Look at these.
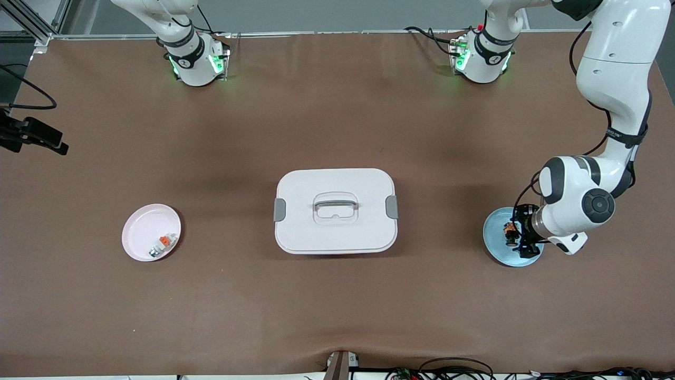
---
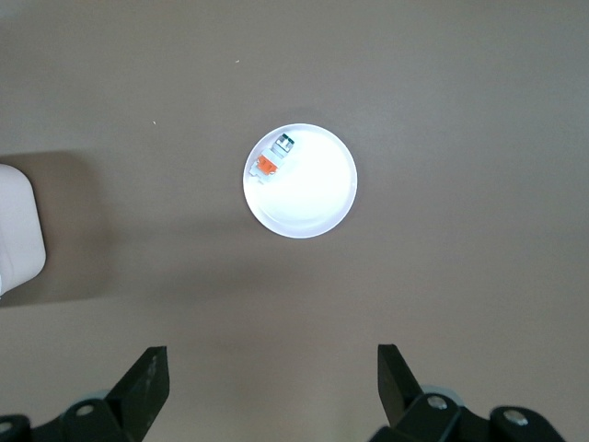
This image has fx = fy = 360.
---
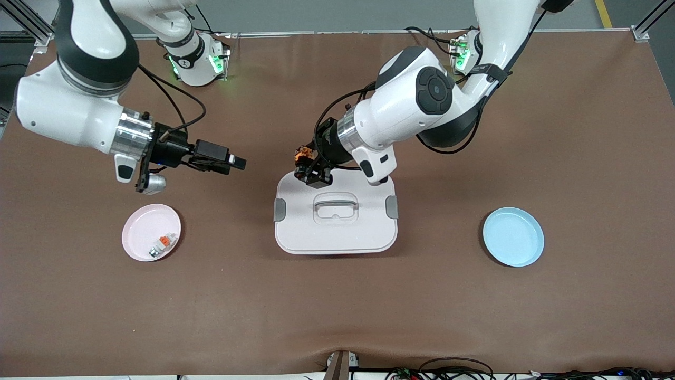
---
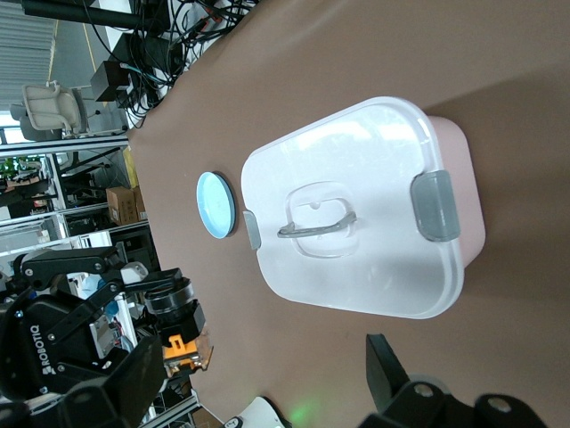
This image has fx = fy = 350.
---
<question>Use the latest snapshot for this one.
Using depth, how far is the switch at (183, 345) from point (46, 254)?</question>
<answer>Approx. 11.9 cm</answer>
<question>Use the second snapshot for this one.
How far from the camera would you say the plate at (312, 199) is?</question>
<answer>Approx. 59.6 cm</answer>
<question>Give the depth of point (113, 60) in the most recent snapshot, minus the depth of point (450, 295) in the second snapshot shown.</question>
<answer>52.0 cm</answer>
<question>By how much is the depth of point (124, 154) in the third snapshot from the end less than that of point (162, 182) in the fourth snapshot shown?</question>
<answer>63.7 cm</answer>
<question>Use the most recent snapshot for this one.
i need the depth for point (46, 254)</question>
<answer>Approx. 24.6 cm</answer>
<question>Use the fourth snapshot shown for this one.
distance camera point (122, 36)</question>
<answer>Approx. 107.6 cm</answer>
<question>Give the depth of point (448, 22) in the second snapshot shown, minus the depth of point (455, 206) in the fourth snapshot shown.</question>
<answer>24.2 cm</answer>
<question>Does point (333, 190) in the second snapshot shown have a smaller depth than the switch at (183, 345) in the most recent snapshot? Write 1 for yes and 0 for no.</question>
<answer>0</answer>
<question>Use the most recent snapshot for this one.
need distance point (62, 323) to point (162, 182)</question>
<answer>Approx. 103.7 cm</answer>
